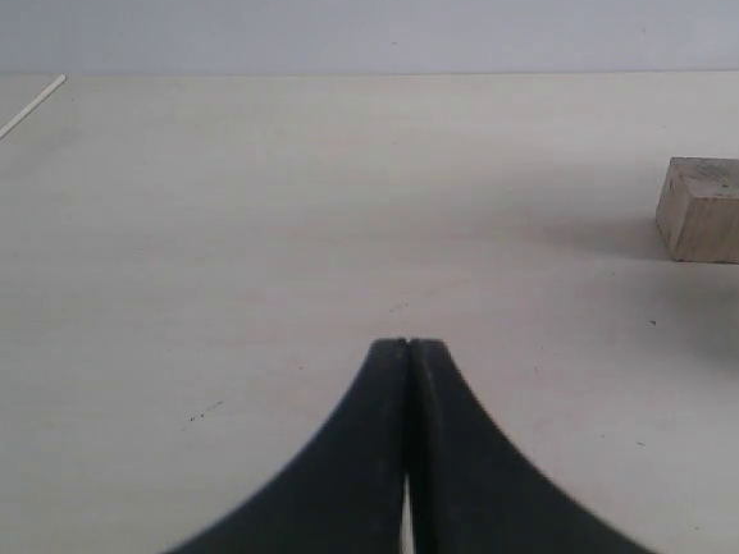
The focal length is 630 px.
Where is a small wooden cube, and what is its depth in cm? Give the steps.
Pixel: (715, 205)
Endpoints: (713, 261), (717, 159)
Size in pixels = sqrt((717 - 713)^2 + (261 - 159)^2) = 102 px
Actual size: about 6.7 cm
Depth = focal length * actual size / size in pixels = 630 * 6.7 / 102 = 41.4 cm
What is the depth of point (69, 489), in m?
0.288
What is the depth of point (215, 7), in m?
0.623
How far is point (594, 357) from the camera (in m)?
0.347
